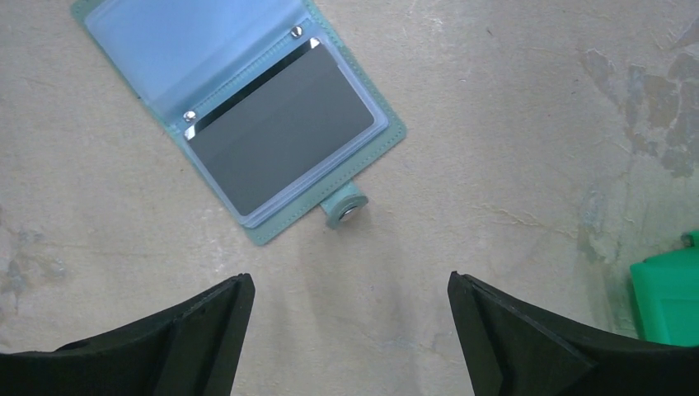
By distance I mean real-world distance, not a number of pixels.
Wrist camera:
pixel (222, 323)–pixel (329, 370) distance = 4.6 in
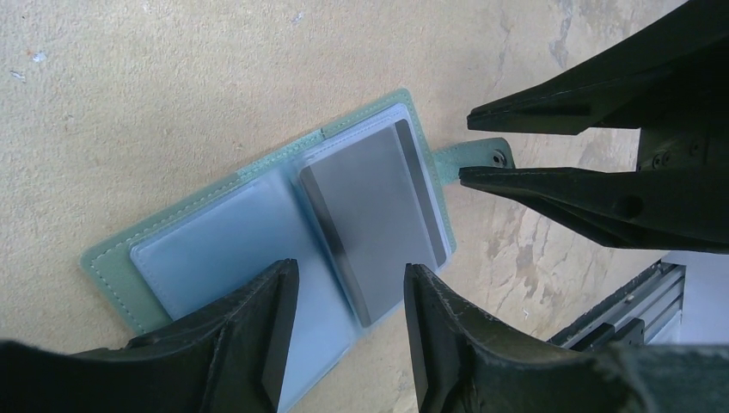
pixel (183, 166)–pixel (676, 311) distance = 28.9 in
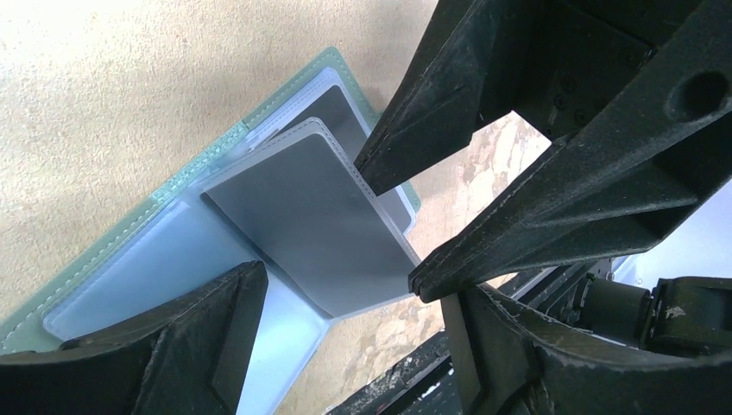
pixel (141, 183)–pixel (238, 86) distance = 2.0 in
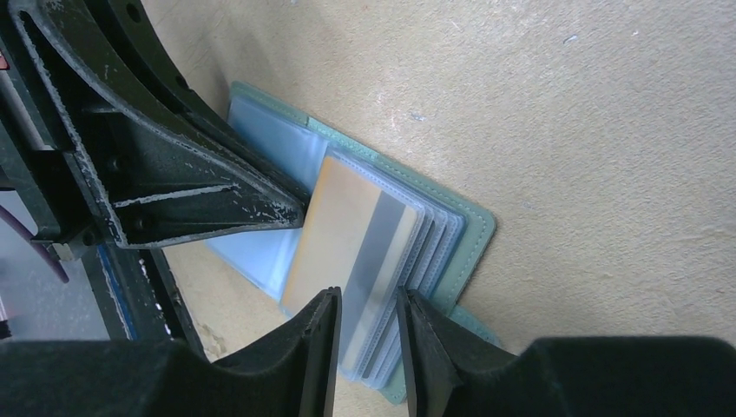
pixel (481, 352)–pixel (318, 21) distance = 6.3 in
